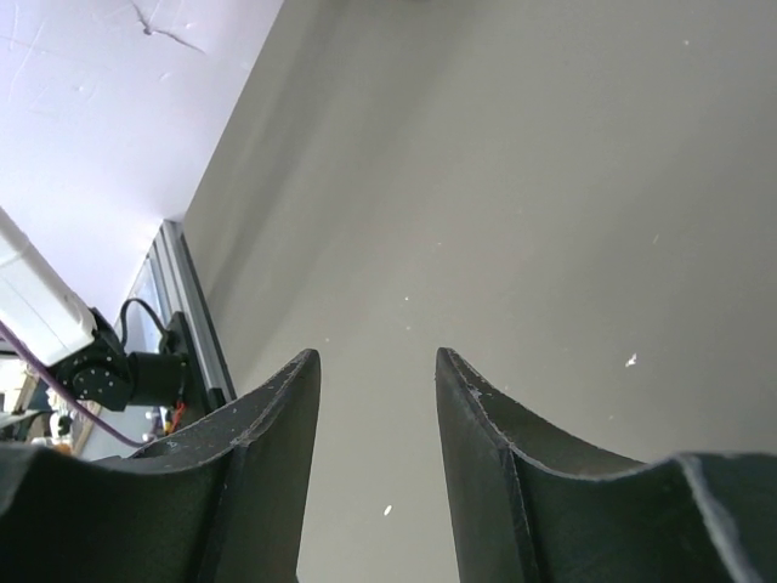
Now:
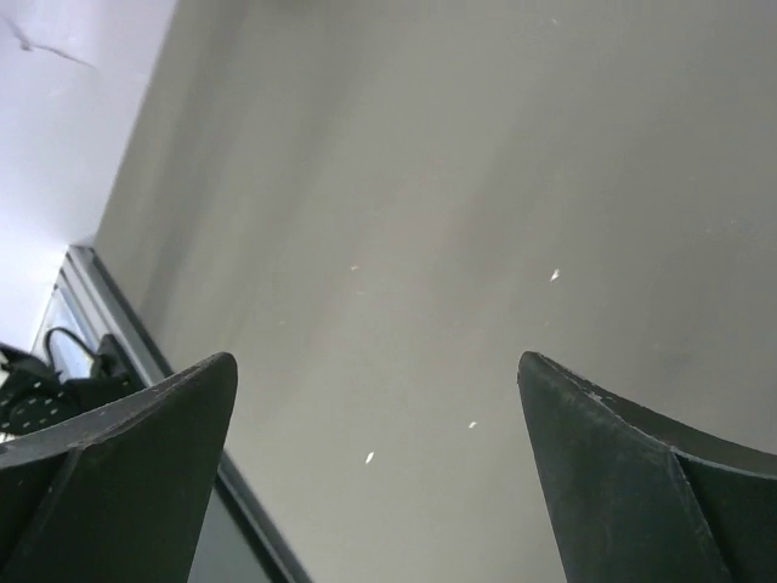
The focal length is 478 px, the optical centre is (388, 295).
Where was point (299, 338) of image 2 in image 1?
[342, 355]
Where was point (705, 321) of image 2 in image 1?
out of view
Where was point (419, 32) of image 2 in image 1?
[518, 36]
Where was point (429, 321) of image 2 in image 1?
hidden
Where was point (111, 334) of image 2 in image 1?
[181, 312]
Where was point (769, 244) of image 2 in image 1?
out of view
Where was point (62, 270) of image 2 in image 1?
[155, 242]
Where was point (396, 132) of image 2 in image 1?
[475, 149]
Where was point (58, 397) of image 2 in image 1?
[118, 371]
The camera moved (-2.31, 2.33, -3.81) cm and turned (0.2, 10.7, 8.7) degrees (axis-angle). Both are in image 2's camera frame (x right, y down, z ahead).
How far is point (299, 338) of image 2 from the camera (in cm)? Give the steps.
In image 1: (342, 355)
Lens distortion: small
Corrected for the turn = (342, 355) rotated by (-0.2, -10.7, -8.7) degrees = (260, 372)
Parallax in x = 260 - 299 = -39 px
Pixels from centre = 260 - 388 = -128 px
Depth = (focal length * move right - pixels from centre * move ahead) / parallax = (478 * (-2.31) - (-128) * (-3.81)) / (-39) = (-1104.18 - 487.68) / (-39) = -1591.86 / (-39) = 40.8 cm
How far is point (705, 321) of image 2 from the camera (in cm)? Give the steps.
In image 1: out of view, so can't triangulate
Depth ~ 23.4 cm
